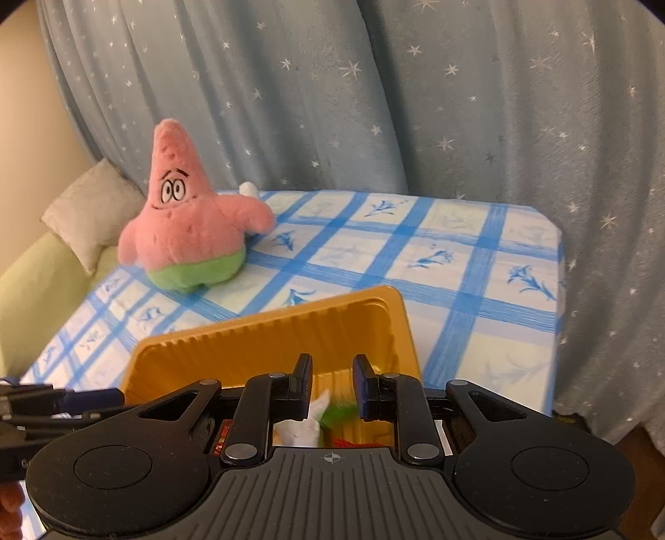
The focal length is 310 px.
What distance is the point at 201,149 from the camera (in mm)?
760

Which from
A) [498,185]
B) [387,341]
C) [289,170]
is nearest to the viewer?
[387,341]

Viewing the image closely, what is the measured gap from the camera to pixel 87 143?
3.440 feet

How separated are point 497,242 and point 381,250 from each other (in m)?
0.15

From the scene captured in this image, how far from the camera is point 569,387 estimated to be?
2.172 ft

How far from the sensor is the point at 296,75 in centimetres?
53.8

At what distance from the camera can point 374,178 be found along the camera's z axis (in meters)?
0.51

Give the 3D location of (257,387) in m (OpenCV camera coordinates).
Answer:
(-0.022, 0.030, 0.087)

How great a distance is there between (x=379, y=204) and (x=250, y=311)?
0.882ft

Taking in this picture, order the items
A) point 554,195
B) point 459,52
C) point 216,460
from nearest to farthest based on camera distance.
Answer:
point 216,460 → point 459,52 → point 554,195

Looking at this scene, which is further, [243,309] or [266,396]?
[243,309]

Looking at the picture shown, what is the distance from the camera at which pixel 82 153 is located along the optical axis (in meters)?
1.13

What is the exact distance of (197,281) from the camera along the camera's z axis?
40.5cm

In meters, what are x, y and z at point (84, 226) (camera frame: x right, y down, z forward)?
(-1.016, -0.253, 0.966)

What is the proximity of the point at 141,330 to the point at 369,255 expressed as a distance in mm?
353

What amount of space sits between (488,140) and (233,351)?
0.47m

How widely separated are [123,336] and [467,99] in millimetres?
663

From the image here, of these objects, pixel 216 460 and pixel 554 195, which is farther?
pixel 554 195

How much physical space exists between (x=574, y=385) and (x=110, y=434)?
0.97 m

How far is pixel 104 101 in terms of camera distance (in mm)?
817

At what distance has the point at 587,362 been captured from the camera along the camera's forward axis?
573 mm

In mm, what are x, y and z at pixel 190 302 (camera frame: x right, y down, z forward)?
(-207, 22, 426)
